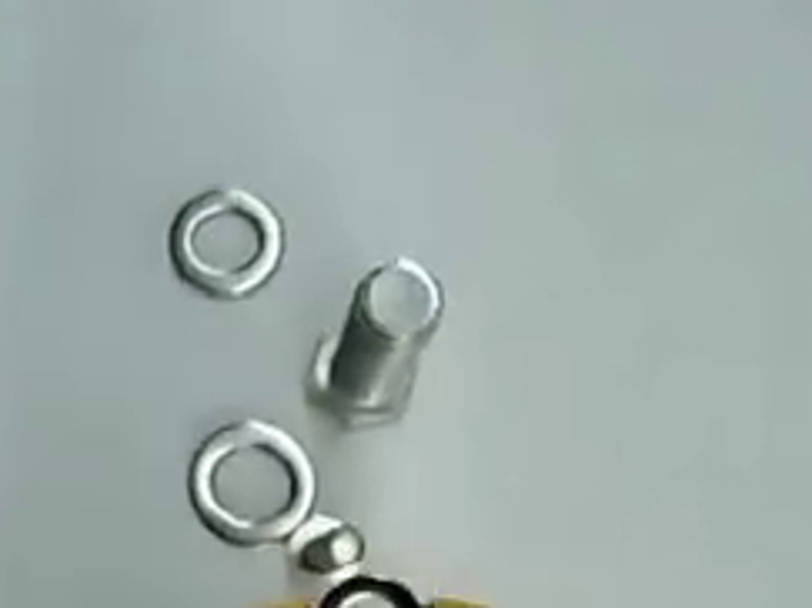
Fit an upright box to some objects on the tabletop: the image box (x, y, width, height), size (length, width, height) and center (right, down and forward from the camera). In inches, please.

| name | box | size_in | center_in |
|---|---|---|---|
| silver metal bolt | [311, 257, 133, 167] | [1.0, 0.9, 2.7] | [-0.4, 0.5, 7.1] |

